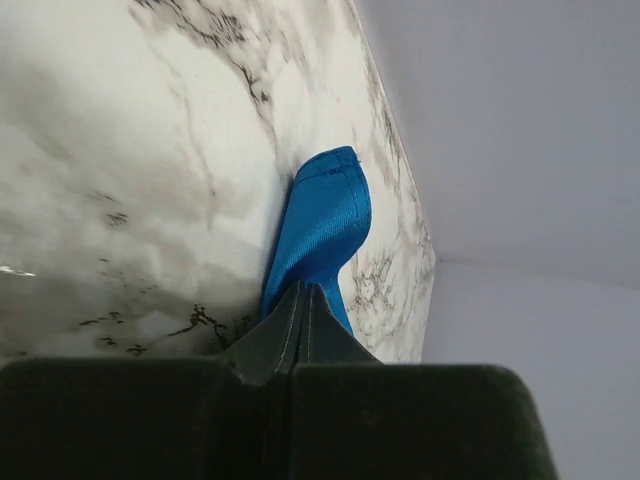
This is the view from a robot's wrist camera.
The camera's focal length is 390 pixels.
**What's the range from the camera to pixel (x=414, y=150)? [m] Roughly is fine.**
0.32 m

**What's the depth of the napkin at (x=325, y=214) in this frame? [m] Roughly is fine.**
0.13 m

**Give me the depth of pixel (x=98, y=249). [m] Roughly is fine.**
0.07 m

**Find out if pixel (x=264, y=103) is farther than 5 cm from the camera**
yes

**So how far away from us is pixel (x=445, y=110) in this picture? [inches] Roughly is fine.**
10 in

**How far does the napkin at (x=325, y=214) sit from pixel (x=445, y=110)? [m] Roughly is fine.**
0.17 m

